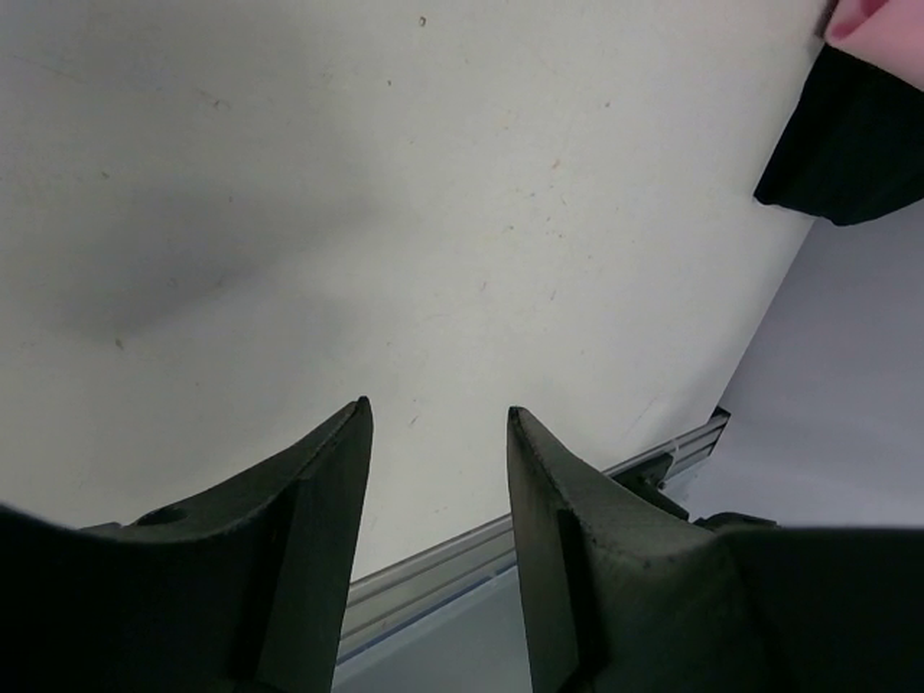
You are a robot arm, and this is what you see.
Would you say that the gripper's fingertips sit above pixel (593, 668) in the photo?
Yes.
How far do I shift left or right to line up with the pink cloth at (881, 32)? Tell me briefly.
That's 11.4 in to the right.
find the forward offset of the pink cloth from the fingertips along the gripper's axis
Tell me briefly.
It's 13.1 in.
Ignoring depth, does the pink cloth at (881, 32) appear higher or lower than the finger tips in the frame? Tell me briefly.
In the frame, the pink cloth at (881, 32) appears higher than the finger tips.
